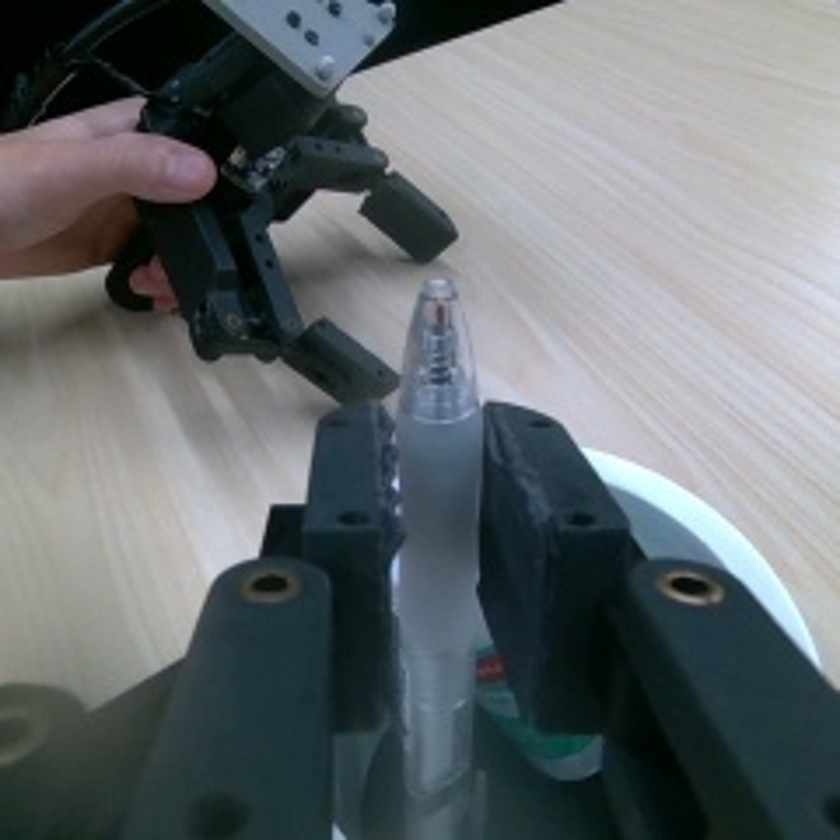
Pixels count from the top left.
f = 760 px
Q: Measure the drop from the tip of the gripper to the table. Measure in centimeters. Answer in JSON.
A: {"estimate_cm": 12.0}
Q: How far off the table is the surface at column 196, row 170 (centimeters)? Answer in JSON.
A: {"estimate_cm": 9.4}
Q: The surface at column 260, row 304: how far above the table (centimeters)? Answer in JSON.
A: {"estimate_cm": 5.0}
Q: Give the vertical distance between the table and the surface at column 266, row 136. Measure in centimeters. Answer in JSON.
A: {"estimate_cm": 9.4}
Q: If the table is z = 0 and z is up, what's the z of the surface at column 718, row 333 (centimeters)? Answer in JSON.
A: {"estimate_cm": 0.0}
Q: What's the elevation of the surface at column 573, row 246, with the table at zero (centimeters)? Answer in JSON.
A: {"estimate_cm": 0.0}
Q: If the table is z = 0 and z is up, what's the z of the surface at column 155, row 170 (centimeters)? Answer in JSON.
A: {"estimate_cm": 9.6}
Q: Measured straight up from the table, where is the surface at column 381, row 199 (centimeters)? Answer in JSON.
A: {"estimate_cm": 3.3}
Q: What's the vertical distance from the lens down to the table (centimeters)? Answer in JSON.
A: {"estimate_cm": 20.8}
